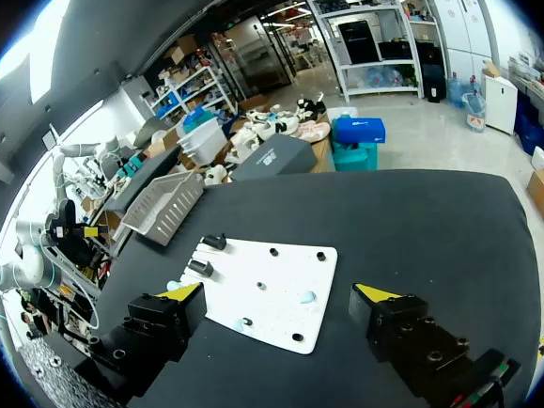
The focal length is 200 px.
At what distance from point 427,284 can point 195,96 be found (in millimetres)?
4372

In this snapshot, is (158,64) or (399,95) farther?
(158,64)

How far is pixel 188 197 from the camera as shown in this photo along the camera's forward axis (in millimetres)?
561

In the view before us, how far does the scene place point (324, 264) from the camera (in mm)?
269

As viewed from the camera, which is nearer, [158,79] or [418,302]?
[418,302]

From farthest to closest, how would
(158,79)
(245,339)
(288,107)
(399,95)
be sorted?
(158,79) > (288,107) > (399,95) > (245,339)

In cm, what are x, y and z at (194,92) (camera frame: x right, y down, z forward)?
(-160.7, -229.9, 338.9)

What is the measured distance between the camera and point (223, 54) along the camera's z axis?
8.635ft

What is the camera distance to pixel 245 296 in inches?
11.15

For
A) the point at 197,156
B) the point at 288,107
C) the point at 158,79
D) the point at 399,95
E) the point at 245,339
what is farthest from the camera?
the point at 158,79

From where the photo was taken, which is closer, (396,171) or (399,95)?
(396,171)

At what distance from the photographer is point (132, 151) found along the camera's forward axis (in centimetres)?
362.7

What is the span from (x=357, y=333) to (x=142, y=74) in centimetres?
603.7

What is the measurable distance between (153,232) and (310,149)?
0.68 meters

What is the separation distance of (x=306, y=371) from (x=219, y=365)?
136mm

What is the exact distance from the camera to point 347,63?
2.18 metres

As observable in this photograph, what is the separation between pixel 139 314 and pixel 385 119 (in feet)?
8.15

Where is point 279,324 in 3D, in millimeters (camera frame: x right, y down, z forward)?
(9, 162, 231)

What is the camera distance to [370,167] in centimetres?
117.4

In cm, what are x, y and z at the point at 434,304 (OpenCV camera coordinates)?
(20.3, 12.3, 16.1)

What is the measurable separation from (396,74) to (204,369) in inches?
131.27

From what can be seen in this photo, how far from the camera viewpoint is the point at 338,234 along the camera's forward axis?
30.2cm

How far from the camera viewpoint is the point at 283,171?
0.77 m
